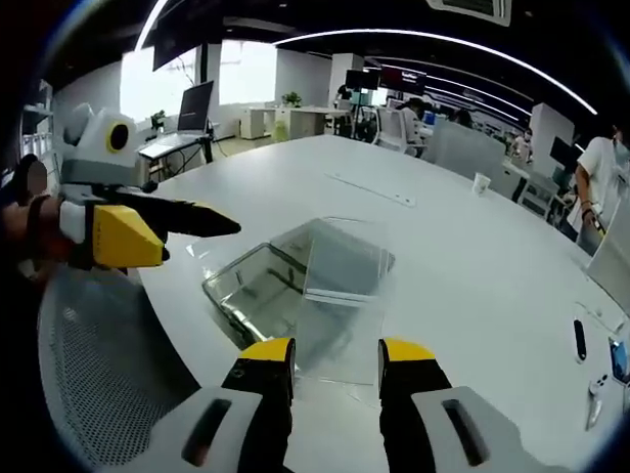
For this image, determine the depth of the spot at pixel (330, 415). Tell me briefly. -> Somewhere near 16.4 cm.
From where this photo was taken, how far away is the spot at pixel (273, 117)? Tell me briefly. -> The spot at pixel (273, 117) sits about 394.9 cm away.
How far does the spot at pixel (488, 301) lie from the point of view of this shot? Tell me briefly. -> Looks like 27.4 cm.
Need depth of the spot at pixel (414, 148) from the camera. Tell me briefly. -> Maybe 189.5 cm.
